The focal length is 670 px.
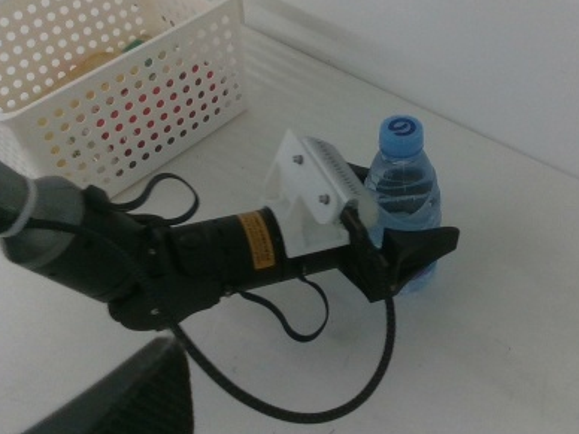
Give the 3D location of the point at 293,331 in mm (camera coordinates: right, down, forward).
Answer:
(3, 94, 554)

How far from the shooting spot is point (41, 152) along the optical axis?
0.572 meters

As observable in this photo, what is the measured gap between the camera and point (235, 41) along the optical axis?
68.3cm

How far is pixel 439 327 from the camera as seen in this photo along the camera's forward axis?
21.57 inches

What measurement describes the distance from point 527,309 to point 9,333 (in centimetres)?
42.9

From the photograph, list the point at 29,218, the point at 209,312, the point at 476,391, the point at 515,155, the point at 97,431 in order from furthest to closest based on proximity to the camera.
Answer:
the point at 515,155, the point at 209,312, the point at 476,391, the point at 29,218, the point at 97,431

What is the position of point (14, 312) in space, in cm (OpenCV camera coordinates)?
(-23.1, 8.0, 59.6)

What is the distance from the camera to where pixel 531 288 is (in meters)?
0.565

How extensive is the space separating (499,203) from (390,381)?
0.221 m

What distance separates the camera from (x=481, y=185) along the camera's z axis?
25.83 inches

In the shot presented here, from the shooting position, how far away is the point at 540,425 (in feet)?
1.585

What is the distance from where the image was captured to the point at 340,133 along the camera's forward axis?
0.726 meters

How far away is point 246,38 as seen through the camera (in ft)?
2.839

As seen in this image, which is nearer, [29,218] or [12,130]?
[29,218]

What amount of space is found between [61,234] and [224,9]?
33.6 cm

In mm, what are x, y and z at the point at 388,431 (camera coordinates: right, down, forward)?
(73, 157, 491)

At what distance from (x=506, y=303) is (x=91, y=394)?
0.509 metres

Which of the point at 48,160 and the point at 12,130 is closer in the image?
the point at 12,130

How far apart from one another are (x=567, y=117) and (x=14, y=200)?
486 mm

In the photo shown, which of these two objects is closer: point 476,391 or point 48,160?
point 476,391

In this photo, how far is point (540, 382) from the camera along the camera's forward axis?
506 millimetres

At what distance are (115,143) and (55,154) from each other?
6.2 centimetres

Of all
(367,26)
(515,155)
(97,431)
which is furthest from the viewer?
(367,26)
